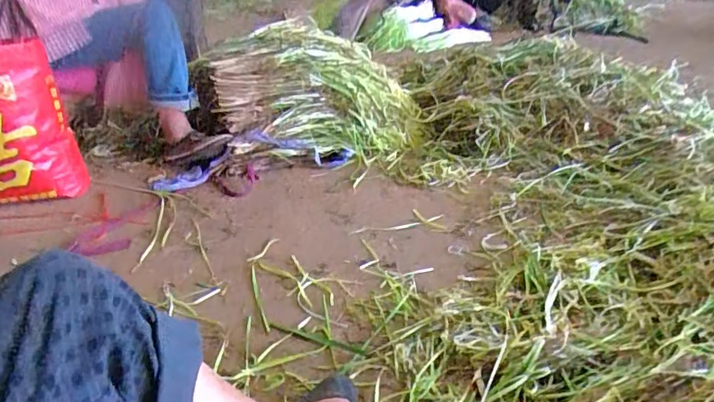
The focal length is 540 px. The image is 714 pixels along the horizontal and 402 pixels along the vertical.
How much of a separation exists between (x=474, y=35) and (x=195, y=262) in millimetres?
2106

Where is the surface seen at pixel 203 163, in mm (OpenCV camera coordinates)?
(-443, -107, 1539)

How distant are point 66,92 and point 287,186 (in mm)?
772

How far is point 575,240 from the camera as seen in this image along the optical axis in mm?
1168

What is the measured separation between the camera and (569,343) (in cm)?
85.8

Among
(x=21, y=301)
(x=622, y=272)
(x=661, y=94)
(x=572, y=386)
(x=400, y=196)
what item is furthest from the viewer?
(x=661, y=94)

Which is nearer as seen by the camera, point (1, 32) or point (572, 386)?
point (572, 386)

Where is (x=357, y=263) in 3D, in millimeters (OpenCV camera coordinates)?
(0, 129, 1115)

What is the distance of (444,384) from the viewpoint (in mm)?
825

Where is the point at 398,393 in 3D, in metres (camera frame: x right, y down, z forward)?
(0.061, 0.287, 0.799)

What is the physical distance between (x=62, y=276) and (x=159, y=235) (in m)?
0.777

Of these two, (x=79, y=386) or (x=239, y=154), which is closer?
(x=79, y=386)

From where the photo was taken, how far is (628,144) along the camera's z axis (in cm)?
149.8

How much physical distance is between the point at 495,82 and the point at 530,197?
1.522ft

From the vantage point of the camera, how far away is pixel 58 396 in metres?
0.396

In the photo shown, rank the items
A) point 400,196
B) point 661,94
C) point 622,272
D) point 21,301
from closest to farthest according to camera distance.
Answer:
point 21,301 → point 622,272 → point 400,196 → point 661,94

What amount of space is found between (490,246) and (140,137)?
108.5cm

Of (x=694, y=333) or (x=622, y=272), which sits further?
(x=622, y=272)

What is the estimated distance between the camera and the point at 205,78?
5.140 ft

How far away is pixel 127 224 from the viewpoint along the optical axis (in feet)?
4.038

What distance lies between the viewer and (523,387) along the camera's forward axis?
2.573 ft

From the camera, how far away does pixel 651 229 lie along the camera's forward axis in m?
1.157

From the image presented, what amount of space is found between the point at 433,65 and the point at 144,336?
5.642 ft
